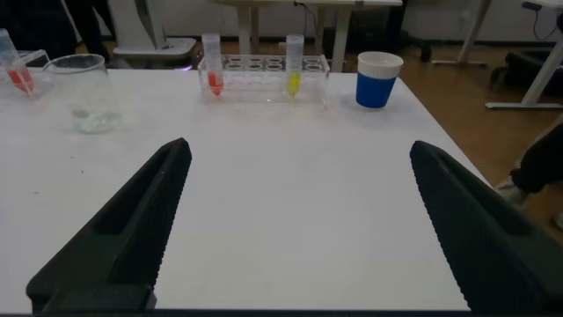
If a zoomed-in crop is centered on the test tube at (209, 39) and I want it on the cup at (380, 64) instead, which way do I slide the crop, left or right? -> right
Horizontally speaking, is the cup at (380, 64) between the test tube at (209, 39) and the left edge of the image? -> no
